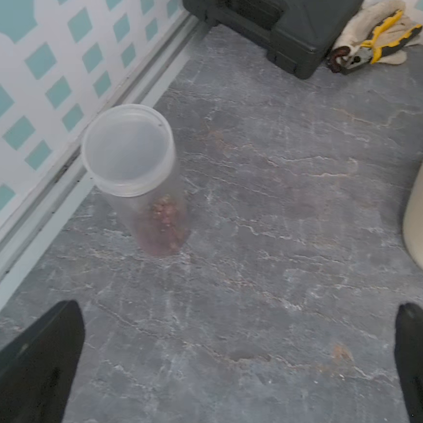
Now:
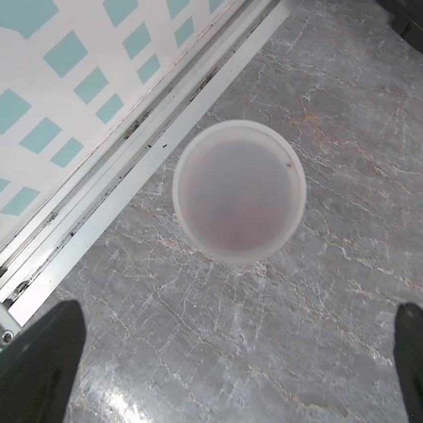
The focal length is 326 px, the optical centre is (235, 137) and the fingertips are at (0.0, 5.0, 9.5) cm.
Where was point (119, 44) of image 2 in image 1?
[42, 95]
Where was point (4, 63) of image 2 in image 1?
out of view
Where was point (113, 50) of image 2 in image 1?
[37, 100]
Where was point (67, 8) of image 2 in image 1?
out of view
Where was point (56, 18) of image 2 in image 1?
out of view
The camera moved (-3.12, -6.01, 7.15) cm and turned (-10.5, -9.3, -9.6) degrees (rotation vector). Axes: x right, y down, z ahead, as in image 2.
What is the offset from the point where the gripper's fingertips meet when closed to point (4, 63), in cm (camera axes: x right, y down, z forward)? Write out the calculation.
Same point in image 1: out of view, so can't triangulate
Depth by eye ≈ 21.7 cm
Right of the camera ≈ -15.4 cm
Down from the camera ≈ -4.6 cm
From the fingertips = (right, down, depth) − fingertips = (-15.4, -4.6, 21.7) − (0.0, 5.0, 9.5) = (-15.4, -9.6, 12.2) cm
Between the fingers? no
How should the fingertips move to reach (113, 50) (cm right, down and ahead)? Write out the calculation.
Same point in image 1: (37, 100)
Lens distortion: small, but non-square pixels can throw off triangulation
Depth by eye ≈ 29.8 cm
Right of the camera ≈ -11.1 cm
Down from the camera ≈ -7.5 cm
From the fingertips = (right, down, depth) − fingertips = (-11.1, -7.5, 29.8) − (0.0, 5.0, 9.5) = (-11.1, -12.5, 20.3) cm
Between the fingers? no
